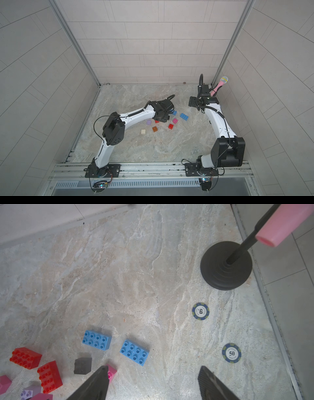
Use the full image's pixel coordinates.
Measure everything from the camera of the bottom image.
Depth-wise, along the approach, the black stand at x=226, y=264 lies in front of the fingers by 0.214 m.
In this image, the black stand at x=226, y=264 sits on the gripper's right.
